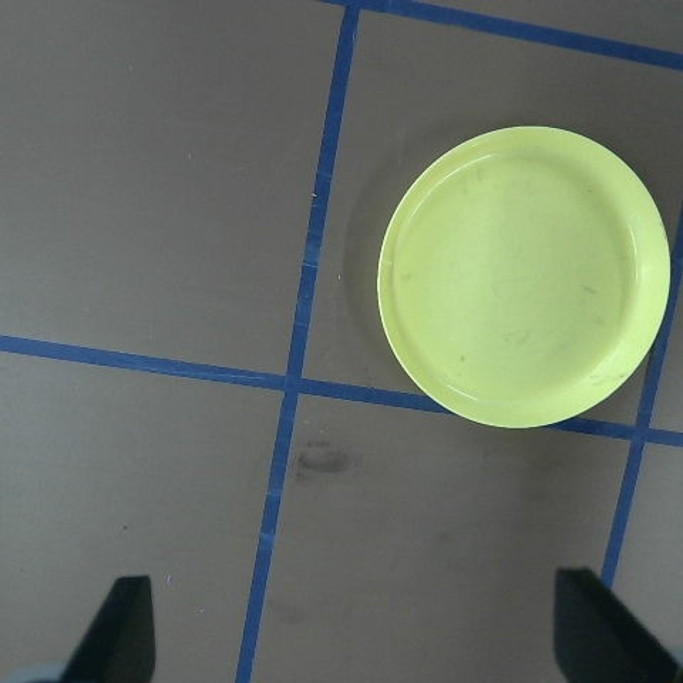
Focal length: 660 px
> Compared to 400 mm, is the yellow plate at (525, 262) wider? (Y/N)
N
